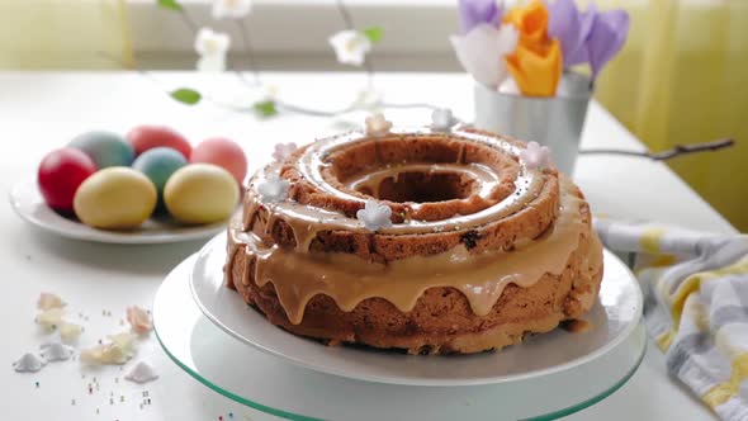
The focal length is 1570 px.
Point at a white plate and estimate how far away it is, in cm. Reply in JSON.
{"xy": [426, 368], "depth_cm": 93.0}
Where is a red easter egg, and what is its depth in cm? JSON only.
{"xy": [64, 176], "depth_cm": 116.8}
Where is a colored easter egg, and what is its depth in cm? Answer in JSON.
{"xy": [116, 199], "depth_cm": 113.8}
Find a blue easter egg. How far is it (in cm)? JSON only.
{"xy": [104, 148], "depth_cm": 121.7}
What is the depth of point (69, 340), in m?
1.03
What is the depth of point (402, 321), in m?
0.94
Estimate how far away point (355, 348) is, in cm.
94.9
